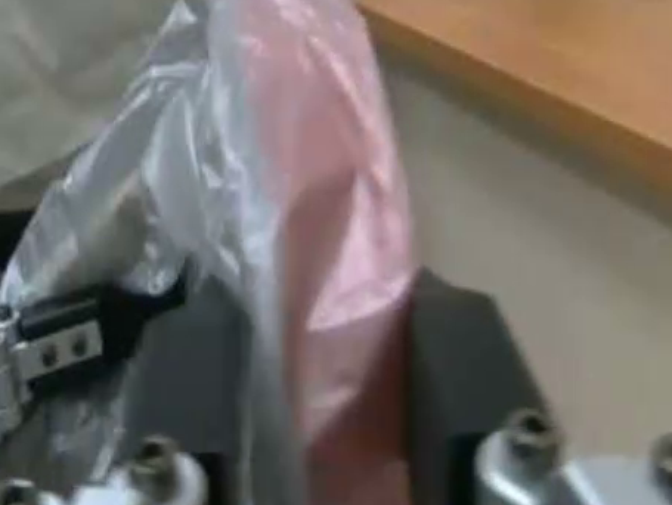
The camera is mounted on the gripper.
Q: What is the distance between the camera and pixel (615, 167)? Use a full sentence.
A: Pixel (615, 167) has a depth from the camera of 340 millimeters.
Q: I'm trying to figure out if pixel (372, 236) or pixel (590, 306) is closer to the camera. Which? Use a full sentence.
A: In the depth comparison of pixel (372, 236) and pixel (590, 306), the closer one is pixel (372, 236).
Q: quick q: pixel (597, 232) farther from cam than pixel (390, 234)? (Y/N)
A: Y
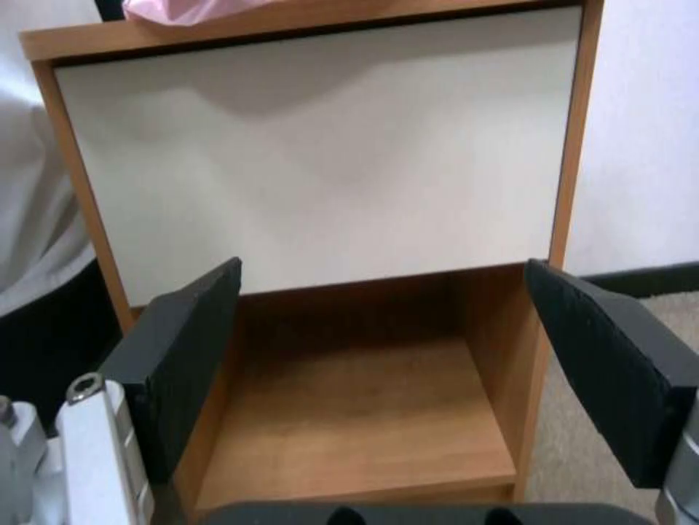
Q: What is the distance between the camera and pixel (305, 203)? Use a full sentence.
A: Pixel (305, 203) has a depth from the camera of 279 millimeters.
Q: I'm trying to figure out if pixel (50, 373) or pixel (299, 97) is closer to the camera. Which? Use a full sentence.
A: In the depth comparison of pixel (50, 373) and pixel (299, 97), the closer one is pixel (299, 97).
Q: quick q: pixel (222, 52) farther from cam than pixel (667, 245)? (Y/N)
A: N
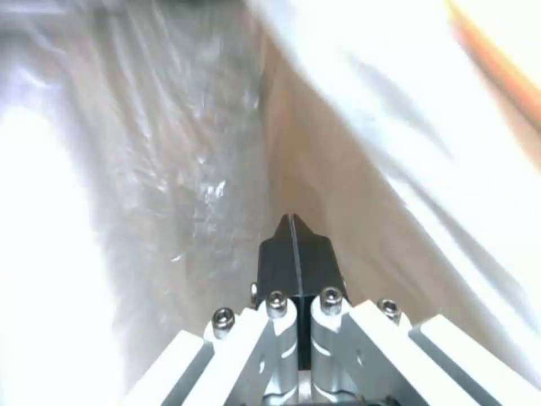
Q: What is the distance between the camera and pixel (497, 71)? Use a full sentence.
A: Pixel (497, 71) has a depth from the camera of 198 millimeters.
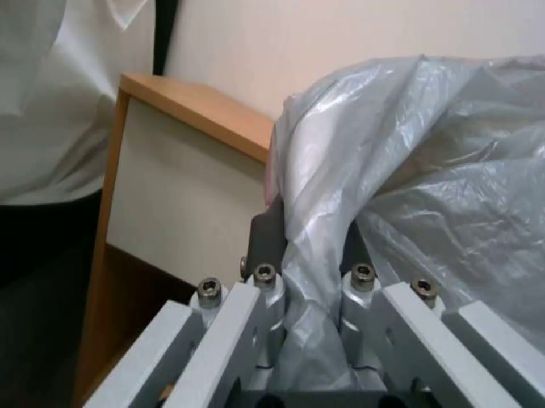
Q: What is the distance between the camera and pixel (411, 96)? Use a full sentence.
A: Pixel (411, 96) has a depth from the camera of 130 millimeters.
